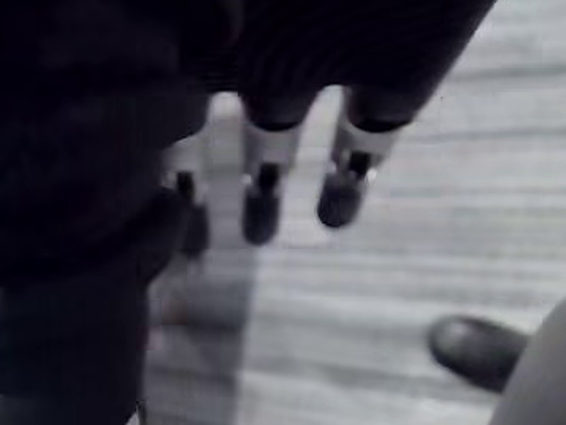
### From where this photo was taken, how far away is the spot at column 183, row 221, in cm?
Around 7.5 centimeters.

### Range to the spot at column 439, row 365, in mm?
Roughly 522 millimeters from the viewpoint.

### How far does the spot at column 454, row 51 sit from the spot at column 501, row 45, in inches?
Roughly 21.7 inches in a straight line.

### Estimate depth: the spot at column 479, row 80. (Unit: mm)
About 585 millimeters from the camera.

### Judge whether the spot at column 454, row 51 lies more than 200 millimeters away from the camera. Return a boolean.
false

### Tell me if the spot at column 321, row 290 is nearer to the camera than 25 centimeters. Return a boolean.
false

